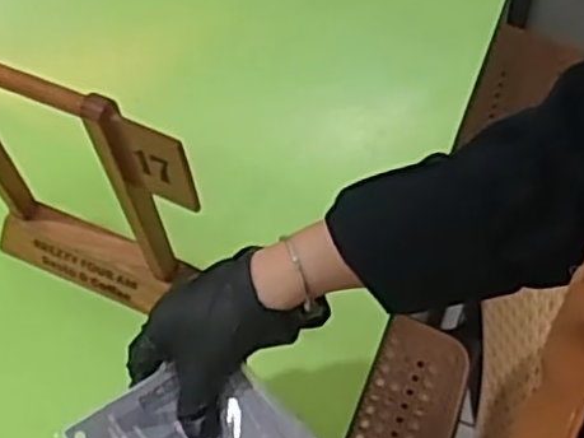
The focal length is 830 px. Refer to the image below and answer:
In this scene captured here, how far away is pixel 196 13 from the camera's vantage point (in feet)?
3.842

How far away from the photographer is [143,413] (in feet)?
1.645

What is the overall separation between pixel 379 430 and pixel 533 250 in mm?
537

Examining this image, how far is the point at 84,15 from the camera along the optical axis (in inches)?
43.67

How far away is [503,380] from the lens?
30.34 inches

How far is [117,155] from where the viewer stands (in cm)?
51.3

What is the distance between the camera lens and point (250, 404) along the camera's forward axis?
1.633ft

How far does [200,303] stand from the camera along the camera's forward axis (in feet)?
1.580

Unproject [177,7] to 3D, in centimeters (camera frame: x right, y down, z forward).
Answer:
(-15.1, -27.5, 115.6)

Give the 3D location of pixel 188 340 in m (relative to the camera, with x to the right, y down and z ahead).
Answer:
(-0.061, 0.072, 0.484)

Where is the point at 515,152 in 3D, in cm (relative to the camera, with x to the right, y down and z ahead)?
(12.1, -3.4, 45.3)

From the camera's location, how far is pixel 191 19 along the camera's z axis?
1.178 metres

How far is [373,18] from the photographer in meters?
1.267
